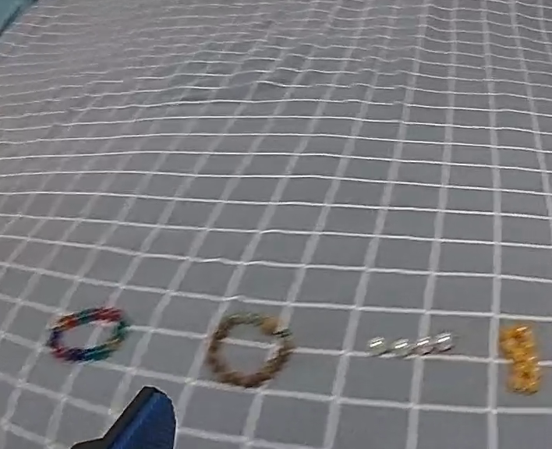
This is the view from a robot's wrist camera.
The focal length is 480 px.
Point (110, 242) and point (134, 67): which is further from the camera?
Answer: point (134, 67)
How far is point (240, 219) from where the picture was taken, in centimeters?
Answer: 42.4
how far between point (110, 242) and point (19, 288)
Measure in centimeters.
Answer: 10.1
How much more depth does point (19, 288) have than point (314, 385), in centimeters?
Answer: 11.1
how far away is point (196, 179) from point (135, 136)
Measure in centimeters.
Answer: 14.1
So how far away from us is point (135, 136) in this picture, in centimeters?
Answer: 56.4
